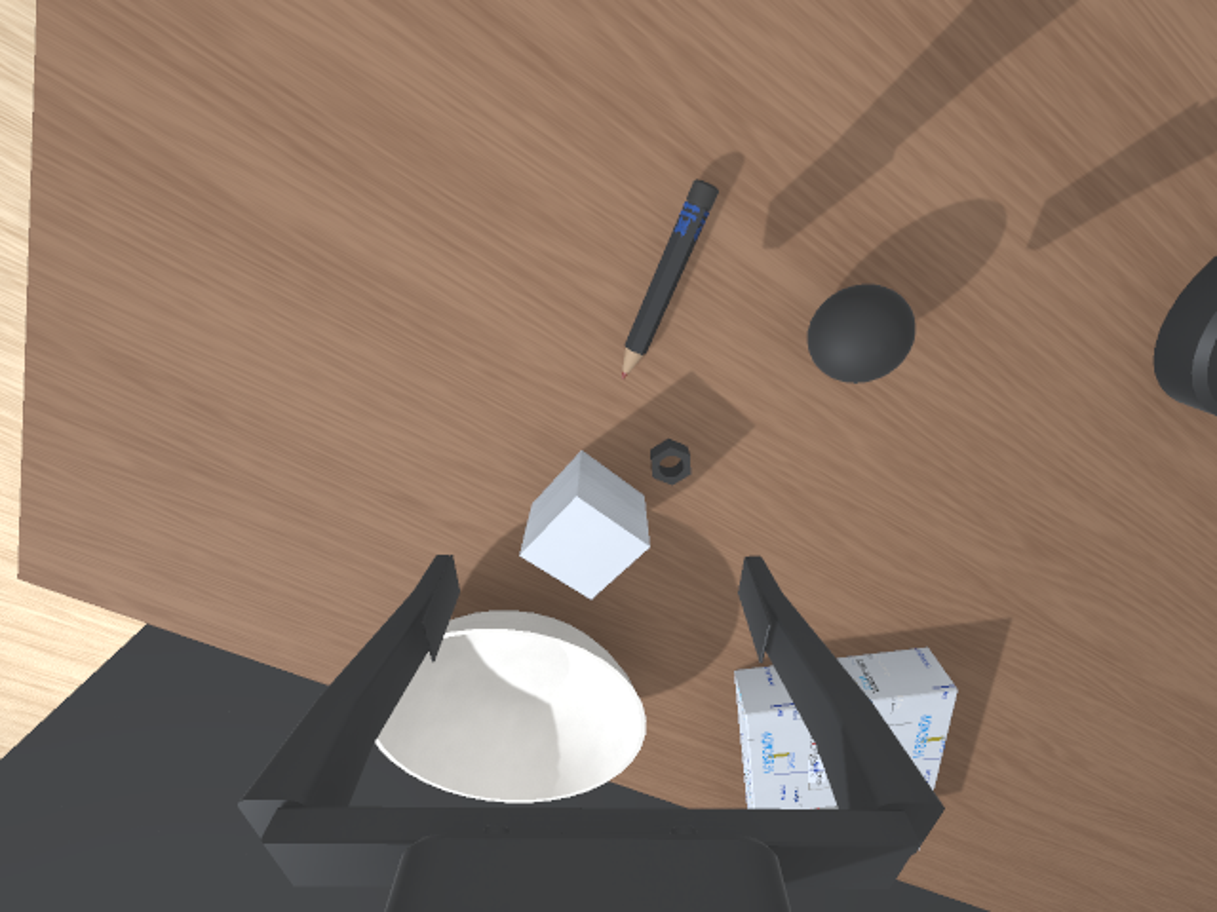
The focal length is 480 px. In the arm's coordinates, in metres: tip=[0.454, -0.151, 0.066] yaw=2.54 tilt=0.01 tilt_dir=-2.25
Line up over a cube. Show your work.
Cube: at (586, 527)
Going straight down, the gripper lands at: (602, 443)
Offset right in the image ~ -0.006 m
Offset up in the image ~ -0.021 m
Image right, in the arm's axes = (cos(yaw), sin(yaw)) = (cos(2.54), sin(2.54)) = (-0.824, 0.566)
Image up, in the arm's axes = (-sin(yaw), cos(yaw)) = (-0.566, -0.824)
Move = offset right * image right + offset up * image up = -0.006 * (-0.824, 0.566) + (-0.021) * (-0.566, -0.824) = (0.017, 0.014) m
Target = tip + move = (0.454, -0.151) + (0.017, 0.014) = (0.471, -0.137) m
Length of the move = sqrt(0.017**2 + 0.014**2) = 0.022 m
Lined up before moving (within 0.02 m)? 0.022 >= 0.02, so no
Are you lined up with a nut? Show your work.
Nut: at (674, 470)
Going straight down, the gripper lands at: (602, 443)
Offset right in the image ~ 0.037 m
Offset up in the image ~ -0.013 m
Image right, in the arm's axes = (cos(yaw), sin(yaw)) = (cos(2.54), sin(2.54)) = (-0.824, 0.566)
Image up, in the arm's axes = (-sin(yaw), cos(yaw)) = (-0.566, -0.824)
Move = offset right * image right + offset up * image up = 0.037 * (-0.824, 0.566) + (-0.013) * (-0.566, -0.824) = (-0.023, 0.032) m
Target = tip + move = (0.454, -0.151) + (-0.023, 0.032) = (0.431, -0.119) m
Length of the move = sqrt((-0.023)**2 + 0.032**2) = 0.039 m
Lined up (within 0.02 m)? 0.039 >= 0.02, so no
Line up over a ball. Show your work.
Ball: at (862, 333)
Going straight down, the gripper lands at: (602, 443)
Offset right in the image ~ 0.099 m
Offset up in the image ~ 0.066 m
Image right, in the arm's axes = (cos(yaw), sin(yaw)) = (cos(2.54), sin(2.54)) = (-0.824, 0.566)
Image up, in the arm's axes = (-sin(yaw), cos(yaw)) = (-0.566, -0.824)
Move = offset right * image right + offset up * image up = 0.099 * (-0.824, 0.566) + 0.066 * (-0.566, -0.824) = (-0.119, 0.002) m
Target = tip + move = (0.454, -0.151) + (-0.119, 0.002) = (0.335, -0.149) m
Length of the move = sqrt((-0.119)**2 + 0.002**2) = 0.119 m
Lined up before moving (within 0.02 m)? 0.119 >= 0.02, so no
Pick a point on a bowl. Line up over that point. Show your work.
Bowl: at (516, 711)
Going straight down, the gripper lands at: (602, 443)
Offset right in the image ~ -0.060 m
Offset up in the image ~ -0.209 m
Image right, in the arm's axes = (cos(yaw), sin(yaw)) = (cos(2.54), sin(2.54)) = (-0.824, 0.566)
Image up, in the arm's axes = (-sin(yaw), cos(yaw)) = (-0.566, -0.824)
Move = offset right * image right + offset up * image up = -0.060 * (-0.824, 0.566) + (-0.209) * (-0.566, -0.824) = (0.168, 0.138) m
Target = tip + move = (0.454, -0.151) + (0.168, 0.138) = (0.622, -0.013) m
Length of the move = sqrt(0.168**2 + 0.138**2) = 0.217 m
Lined up before moving (within 0.02 m)? 0.217 >= 0.02, so no
